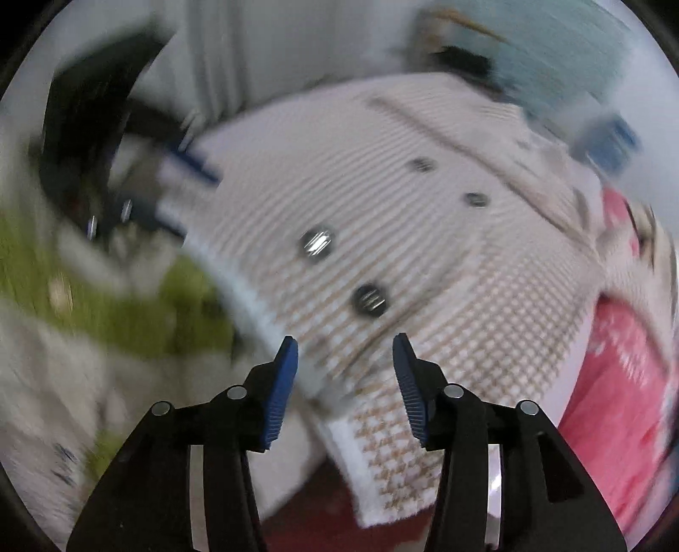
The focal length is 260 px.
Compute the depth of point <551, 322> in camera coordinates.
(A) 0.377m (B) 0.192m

(B) 0.192m

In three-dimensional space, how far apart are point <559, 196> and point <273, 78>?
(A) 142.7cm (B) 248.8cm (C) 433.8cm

(A) 142.7cm

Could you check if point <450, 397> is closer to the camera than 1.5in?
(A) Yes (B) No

(B) No

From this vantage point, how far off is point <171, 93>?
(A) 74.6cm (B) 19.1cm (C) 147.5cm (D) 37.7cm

(A) 74.6cm

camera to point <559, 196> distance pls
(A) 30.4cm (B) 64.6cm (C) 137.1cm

(A) 30.4cm

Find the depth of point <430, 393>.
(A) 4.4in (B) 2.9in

(B) 2.9in

